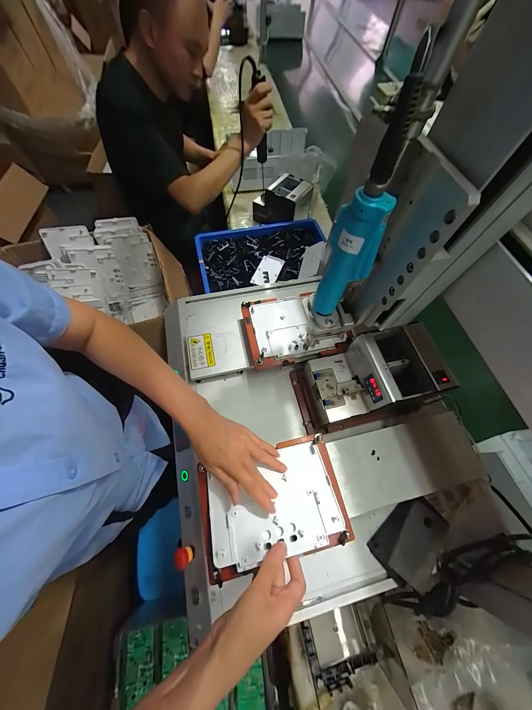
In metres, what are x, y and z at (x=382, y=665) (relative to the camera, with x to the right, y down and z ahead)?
(0.213, 0.566, 0.433)

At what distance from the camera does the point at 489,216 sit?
0.640 ft

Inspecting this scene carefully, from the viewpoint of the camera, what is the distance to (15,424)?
0.615 feet

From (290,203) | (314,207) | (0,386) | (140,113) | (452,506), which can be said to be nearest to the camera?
(0,386)

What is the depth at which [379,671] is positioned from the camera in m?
0.438

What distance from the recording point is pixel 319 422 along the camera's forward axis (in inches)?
18.27

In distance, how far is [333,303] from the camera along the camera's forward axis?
327 mm

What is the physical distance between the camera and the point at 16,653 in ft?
1.445

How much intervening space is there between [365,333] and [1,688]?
0.876 m

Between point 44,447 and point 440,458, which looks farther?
point 440,458

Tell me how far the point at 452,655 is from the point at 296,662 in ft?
0.902

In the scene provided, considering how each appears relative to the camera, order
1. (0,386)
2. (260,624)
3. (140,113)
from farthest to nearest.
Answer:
(140,113) → (260,624) → (0,386)

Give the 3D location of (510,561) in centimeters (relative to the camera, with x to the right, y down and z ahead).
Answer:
(37.1, 31.3, 36.0)

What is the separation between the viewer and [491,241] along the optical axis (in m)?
0.223

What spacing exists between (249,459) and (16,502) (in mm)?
241

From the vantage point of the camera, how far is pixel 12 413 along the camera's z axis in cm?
18.6

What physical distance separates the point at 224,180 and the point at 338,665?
1.225 metres

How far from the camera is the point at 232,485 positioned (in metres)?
0.336

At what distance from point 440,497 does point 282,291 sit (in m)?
0.544

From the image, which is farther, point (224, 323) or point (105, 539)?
point (224, 323)

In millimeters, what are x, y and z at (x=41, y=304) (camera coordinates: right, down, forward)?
(-243, -55, 257)

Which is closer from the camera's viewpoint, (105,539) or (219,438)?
(219,438)

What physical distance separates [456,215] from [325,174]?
962 mm
